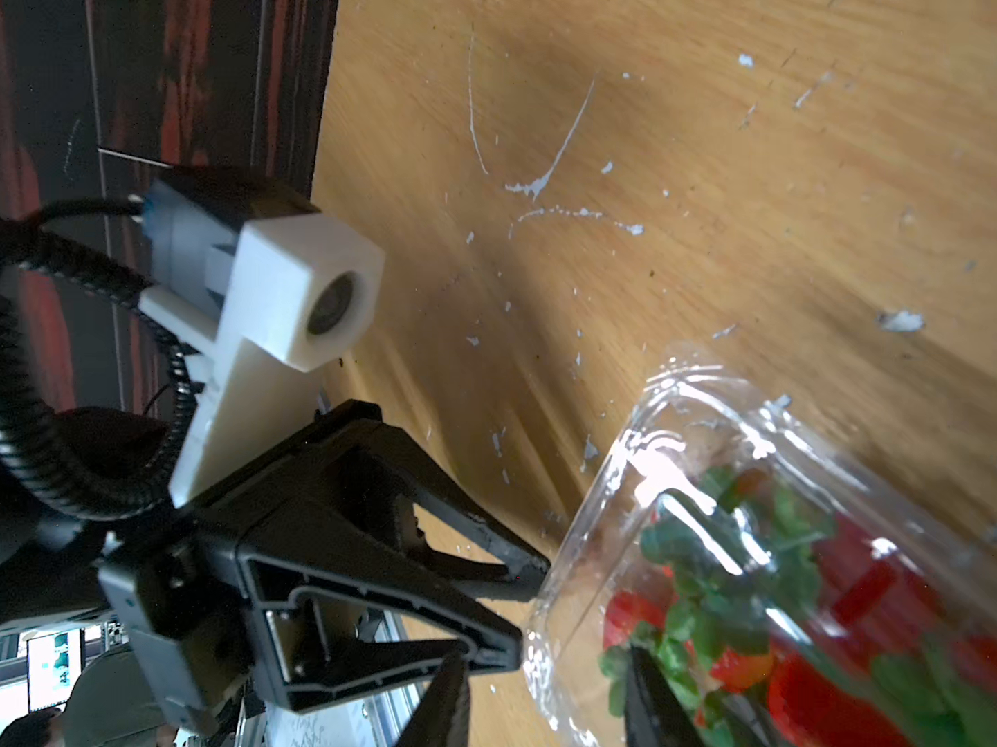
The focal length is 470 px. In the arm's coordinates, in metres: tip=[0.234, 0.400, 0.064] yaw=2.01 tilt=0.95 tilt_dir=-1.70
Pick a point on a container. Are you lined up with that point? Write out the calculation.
Container: pixel (888, 693)
Going straight down, the gripper lands at: (657, 618)
Offset right in the image: about 0.049 m
Offset up in the image: about 0.001 m
Image right, in the arm's axes = (cos(yaw), sin(yaw)) = (cos(2.01), sin(2.01)) = (-0.425, 0.905)
Image up, in the arm's axes = (-sin(yaw), cos(yaw)) = (-0.905, -0.425)
Move = offset right * image right + offset up * image up = 0.049 * (-0.425, 0.905) + 0.001 * (-0.905, -0.425) = (-0.022, 0.044) m
Target = tip + move = (0.234, 0.400) + (-0.022, 0.044) = (0.212, 0.444) m
Distance to move = sqrt((-0.022)^2 + 0.044^2) = 0.049 m
Lined up (within 0.02 m)? 0.049 >= 0.02, so no
